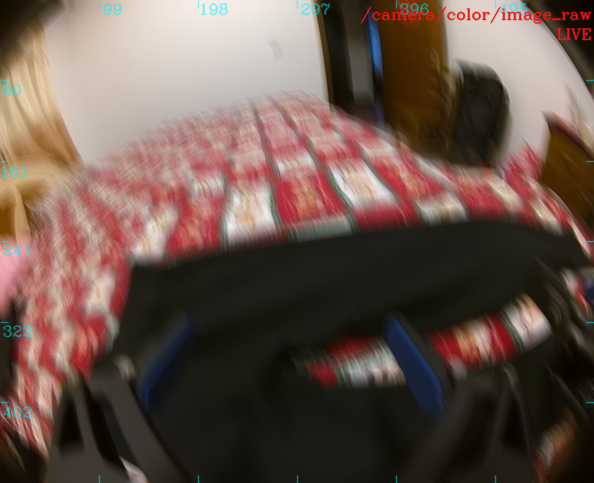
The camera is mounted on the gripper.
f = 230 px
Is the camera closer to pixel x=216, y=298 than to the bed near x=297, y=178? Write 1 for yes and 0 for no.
1
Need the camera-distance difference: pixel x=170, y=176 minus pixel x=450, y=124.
-74 centimetres
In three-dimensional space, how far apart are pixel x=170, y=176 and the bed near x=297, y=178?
35 centimetres
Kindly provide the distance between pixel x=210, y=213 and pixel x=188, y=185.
14 centimetres
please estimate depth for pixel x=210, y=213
38 centimetres
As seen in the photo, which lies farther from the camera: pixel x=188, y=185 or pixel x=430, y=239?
pixel x=188, y=185
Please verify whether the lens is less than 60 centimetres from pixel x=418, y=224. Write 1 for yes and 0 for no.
1
